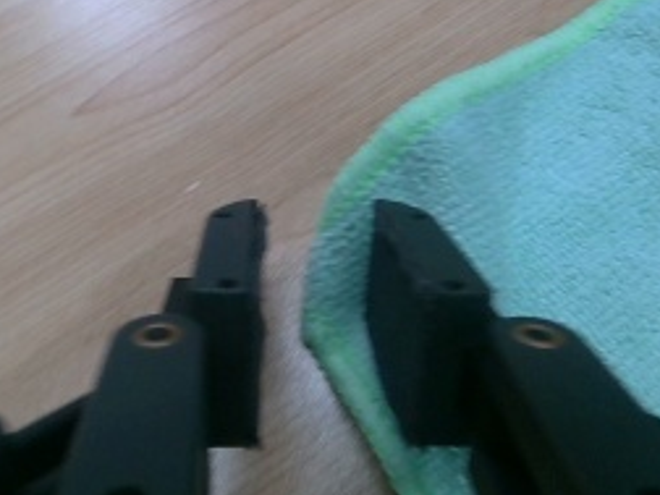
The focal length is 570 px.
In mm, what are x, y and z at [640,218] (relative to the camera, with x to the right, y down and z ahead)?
(56, -5, 109)

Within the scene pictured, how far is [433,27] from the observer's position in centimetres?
14.9

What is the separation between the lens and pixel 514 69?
0.423 ft

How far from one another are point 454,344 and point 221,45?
0.106 metres

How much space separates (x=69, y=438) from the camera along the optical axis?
0.066m

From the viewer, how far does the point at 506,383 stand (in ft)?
0.227

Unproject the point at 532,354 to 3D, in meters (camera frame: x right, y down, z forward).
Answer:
(0.025, 0.013, 0.072)

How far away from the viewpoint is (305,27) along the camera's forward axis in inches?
5.88

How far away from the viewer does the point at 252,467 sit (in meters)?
0.099

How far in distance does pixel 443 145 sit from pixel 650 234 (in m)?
0.040

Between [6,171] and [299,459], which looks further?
[6,171]

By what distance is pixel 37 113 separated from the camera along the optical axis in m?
0.137

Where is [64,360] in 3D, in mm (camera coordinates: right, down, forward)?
(-53, 22, 108)

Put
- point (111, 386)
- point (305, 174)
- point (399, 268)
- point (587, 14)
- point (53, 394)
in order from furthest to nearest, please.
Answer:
1. point (587, 14)
2. point (305, 174)
3. point (53, 394)
4. point (399, 268)
5. point (111, 386)

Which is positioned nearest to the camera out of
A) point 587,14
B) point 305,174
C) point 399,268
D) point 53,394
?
point 399,268

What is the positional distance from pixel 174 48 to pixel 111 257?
0.202ft

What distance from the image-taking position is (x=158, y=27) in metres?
0.150

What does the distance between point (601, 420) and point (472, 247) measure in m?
0.047

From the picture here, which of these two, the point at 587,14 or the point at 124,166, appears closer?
the point at 124,166

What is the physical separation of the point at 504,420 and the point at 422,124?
0.206ft

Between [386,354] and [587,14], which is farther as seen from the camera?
[587,14]

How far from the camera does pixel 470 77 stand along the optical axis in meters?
0.127

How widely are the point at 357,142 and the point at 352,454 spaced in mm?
68
